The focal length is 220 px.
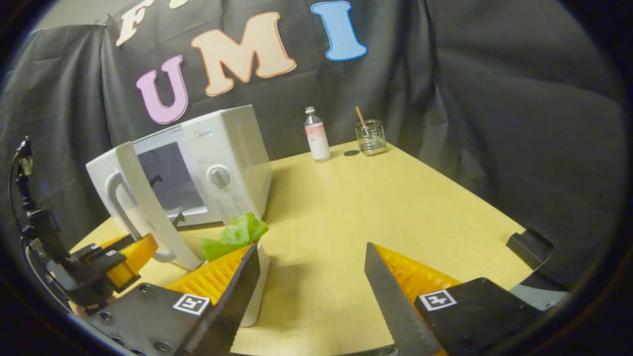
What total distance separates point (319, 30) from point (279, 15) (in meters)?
0.17

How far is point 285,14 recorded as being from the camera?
1.850 feet

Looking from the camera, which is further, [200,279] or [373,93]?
[373,93]

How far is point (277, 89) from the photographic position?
0.70 meters

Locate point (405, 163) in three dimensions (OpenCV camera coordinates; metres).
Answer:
(0.230, -0.039, 0.517)

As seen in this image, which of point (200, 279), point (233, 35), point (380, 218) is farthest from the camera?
point (233, 35)

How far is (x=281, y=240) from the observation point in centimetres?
33.7

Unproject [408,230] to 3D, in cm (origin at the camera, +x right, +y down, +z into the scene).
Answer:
(13.5, 9.1, 28.7)

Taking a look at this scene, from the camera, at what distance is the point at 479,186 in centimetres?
73.2

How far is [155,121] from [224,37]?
50.3cm

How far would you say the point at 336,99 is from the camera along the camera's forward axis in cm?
73.4

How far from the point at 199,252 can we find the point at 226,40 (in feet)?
2.62

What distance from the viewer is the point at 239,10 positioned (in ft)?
1.76

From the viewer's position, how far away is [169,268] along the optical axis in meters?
0.29

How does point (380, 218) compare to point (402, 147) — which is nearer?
point (380, 218)

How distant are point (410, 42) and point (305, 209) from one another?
32.23 inches

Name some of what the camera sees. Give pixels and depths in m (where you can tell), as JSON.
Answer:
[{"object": "bowl", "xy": [257, 295]}, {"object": "wire-mesh holder", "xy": [372, 138]}, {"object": "yellow wooden table", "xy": [388, 202], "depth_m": 0.376}, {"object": "small bottle", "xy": [316, 135], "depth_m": 0.655}, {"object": "white microwave", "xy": [229, 161], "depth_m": 0.342}]

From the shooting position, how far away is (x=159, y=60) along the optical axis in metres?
0.59
